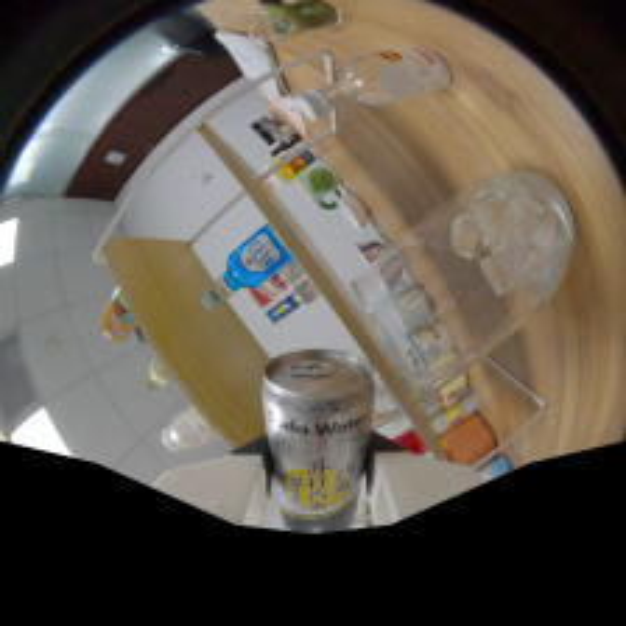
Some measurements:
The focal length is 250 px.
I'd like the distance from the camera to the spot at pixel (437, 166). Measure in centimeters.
17.5
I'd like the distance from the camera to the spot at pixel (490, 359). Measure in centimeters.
33.7
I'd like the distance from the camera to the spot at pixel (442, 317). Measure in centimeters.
7.7
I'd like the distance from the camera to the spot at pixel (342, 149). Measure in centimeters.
37.0
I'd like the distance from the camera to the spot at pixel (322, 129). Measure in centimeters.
36.5
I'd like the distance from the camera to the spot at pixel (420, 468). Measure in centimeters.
7.9
